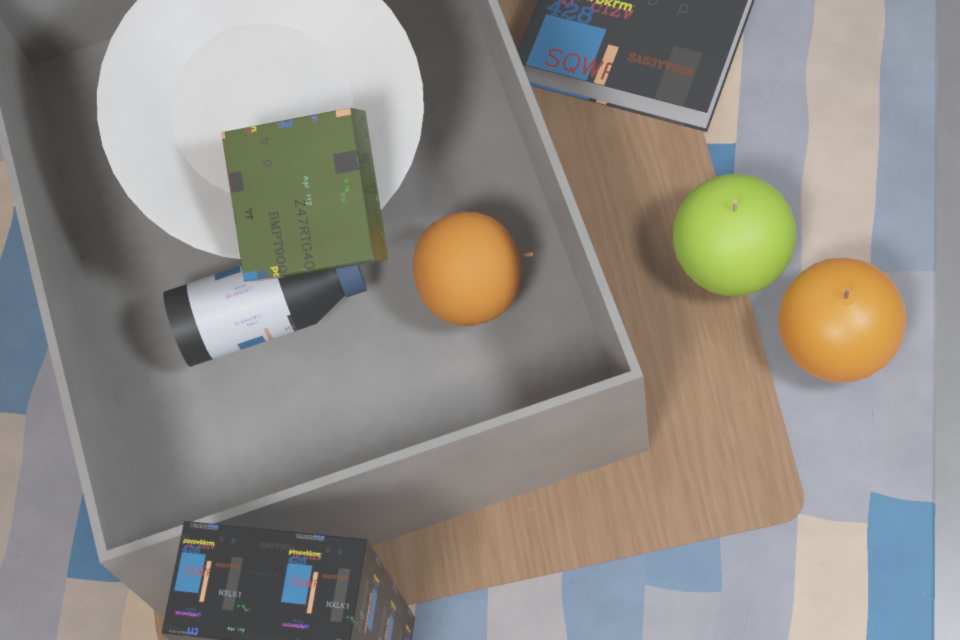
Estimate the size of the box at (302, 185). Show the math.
Physical size: about 8.6 cm
Edge pixels: (292, 118), (316, 271)
Size in the image = sqrt((316 - 292)^2 + (271 - 118)^2) = 155 px
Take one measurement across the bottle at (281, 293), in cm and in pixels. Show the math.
Physical size: about 11.6 cm
Edge pixels: (172, 330), (359, 268)
Size in the image = sqrt((359 - 172)^2 + (330 - 268)^2) = 197 px
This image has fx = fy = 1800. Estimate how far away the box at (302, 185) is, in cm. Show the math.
Distance = focal length * physical size / size in the image = 1800 * 8.6 / 155 = 99.9 cm
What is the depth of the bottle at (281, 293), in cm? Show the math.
Distance = focal length * physical size / size in the image = 1800 * 11.6 / 197 = 106.0 cm
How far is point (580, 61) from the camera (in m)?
1.135
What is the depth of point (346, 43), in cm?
107.4
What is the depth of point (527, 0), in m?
1.187
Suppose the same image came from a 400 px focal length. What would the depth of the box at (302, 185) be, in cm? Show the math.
Distance = focal length * physical size / size in the image = 400 * 8.6 / 155 = 22.2 cm
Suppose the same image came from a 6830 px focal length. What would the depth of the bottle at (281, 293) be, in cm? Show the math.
Distance = focal length * physical size / size in the image = 6830 * 11.6 / 197 = 402.2 cm
